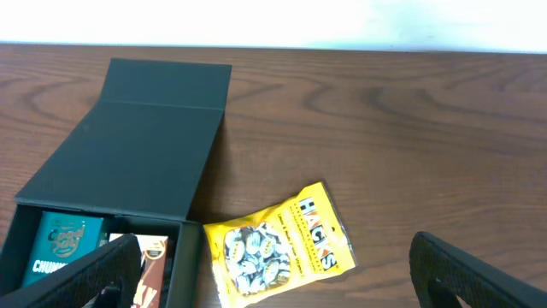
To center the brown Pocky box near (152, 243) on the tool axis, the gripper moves 15 cm left and 17 cm down.
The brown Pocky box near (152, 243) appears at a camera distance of 34 cm.
